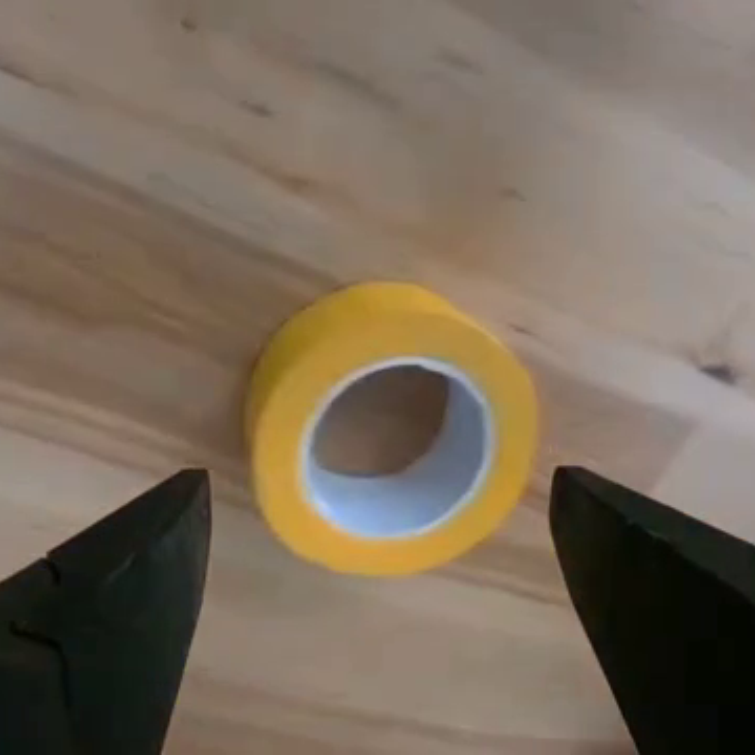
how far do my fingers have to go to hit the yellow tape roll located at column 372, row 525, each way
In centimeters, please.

Left 0.2 cm, down 2.6 cm, forward 3.1 cm

